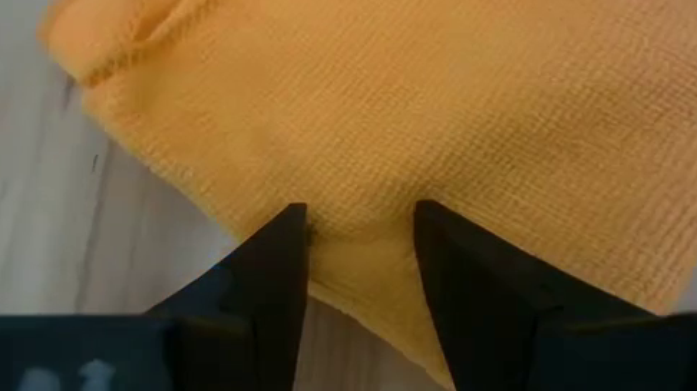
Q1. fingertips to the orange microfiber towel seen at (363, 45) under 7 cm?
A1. yes

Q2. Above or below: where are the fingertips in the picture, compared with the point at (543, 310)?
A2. above

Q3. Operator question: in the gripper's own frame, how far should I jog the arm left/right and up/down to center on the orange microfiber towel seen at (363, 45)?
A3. right: 0.2 cm, up: 3.8 cm

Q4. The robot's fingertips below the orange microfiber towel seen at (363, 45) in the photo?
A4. yes

